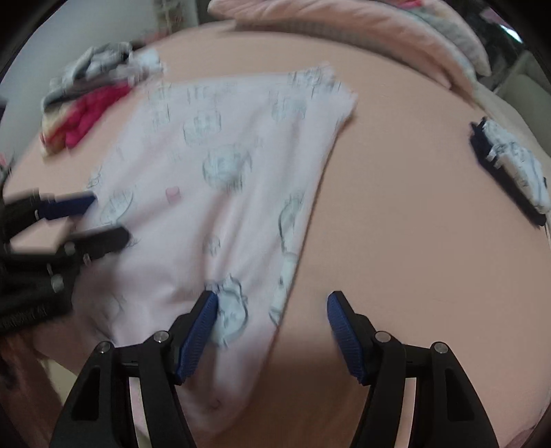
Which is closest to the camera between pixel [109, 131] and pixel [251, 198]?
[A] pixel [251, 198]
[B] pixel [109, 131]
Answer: [A]
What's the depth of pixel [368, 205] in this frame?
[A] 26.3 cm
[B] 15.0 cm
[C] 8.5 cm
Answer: [B]
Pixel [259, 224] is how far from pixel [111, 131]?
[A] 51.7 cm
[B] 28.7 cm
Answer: [B]
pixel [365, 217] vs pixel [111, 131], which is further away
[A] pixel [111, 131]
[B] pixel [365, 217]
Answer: [A]
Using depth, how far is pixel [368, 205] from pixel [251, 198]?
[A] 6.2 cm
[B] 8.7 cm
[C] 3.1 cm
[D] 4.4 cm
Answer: [B]
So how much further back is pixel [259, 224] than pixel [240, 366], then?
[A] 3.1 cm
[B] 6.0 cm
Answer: [A]
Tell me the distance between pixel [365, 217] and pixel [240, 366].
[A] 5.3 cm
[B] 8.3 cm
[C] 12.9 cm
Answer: [C]
